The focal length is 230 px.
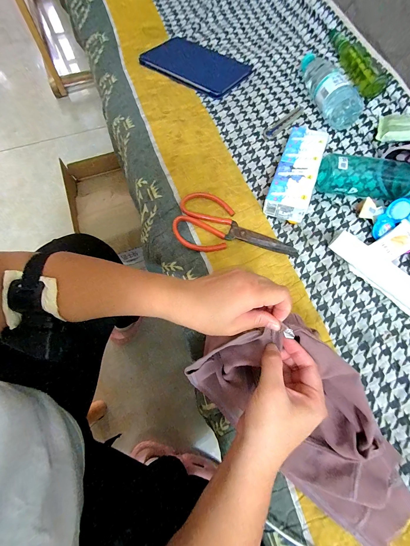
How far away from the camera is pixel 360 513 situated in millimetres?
280

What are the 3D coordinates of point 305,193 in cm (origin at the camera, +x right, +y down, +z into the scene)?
(17.5, -13.9, 40.8)

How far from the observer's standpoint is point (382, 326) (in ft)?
1.303

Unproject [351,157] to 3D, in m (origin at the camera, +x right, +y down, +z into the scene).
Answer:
(0.310, -0.244, 0.497)

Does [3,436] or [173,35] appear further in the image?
[173,35]

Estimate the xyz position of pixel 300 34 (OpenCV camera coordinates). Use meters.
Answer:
(0.273, -0.681, 0.669)

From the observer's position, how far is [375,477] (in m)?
0.288

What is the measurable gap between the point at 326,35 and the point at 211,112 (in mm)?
433

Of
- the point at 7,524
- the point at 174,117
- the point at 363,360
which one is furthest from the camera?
the point at 174,117

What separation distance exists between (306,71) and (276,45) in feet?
0.563

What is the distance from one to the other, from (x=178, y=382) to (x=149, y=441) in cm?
16.6

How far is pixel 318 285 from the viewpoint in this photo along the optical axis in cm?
41.2

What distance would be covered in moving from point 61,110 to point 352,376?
1.511m

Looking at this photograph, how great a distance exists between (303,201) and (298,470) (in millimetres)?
395

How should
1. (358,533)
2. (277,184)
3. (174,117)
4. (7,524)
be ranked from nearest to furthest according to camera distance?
(7,524) < (358,533) < (277,184) < (174,117)

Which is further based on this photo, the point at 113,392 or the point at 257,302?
the point at 113,392

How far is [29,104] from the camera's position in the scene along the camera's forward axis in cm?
114.7

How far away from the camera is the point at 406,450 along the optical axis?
0.319 metres

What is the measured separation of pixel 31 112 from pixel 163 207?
1.205 m

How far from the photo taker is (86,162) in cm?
74.3

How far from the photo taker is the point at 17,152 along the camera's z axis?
3.318 ft

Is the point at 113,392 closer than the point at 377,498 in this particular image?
No

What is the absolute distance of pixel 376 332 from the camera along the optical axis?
39.2 cm
